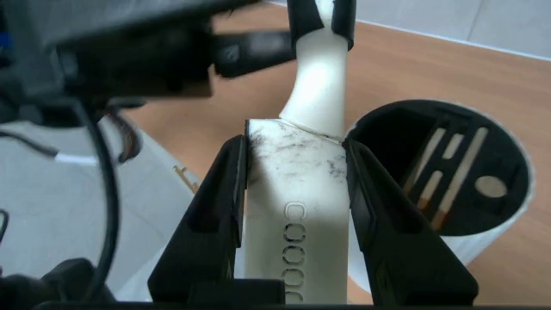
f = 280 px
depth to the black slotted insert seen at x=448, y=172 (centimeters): 24.3
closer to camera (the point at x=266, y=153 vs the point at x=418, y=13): point at x=266, y=153
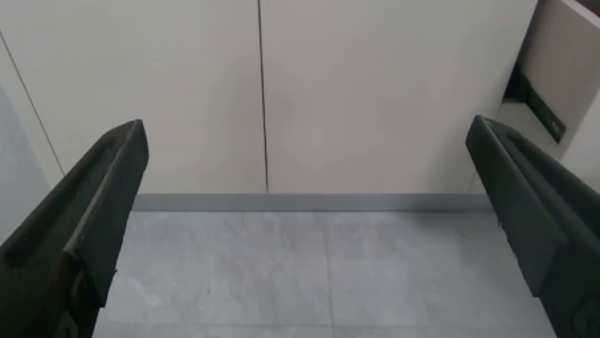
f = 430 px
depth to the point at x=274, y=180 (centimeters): 90.8
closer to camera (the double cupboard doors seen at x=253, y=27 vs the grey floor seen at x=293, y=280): double cupboard doors
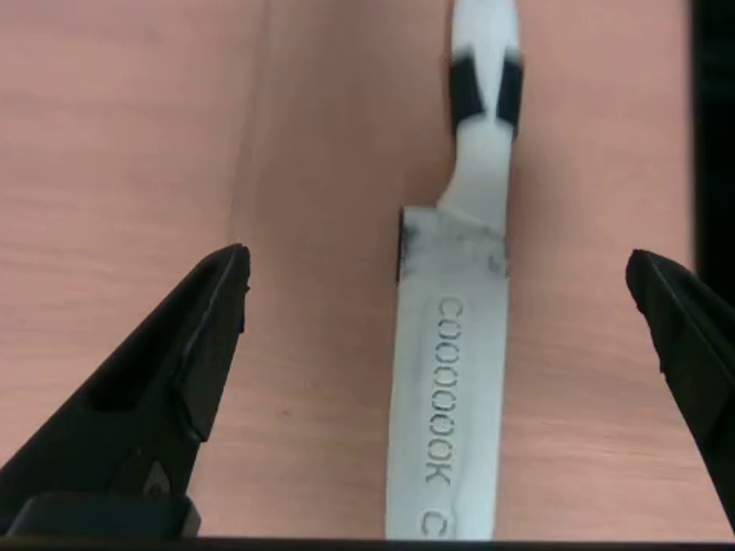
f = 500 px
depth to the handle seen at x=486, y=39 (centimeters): 23.5
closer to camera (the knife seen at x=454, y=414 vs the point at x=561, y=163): knife seen at x=454, y=414
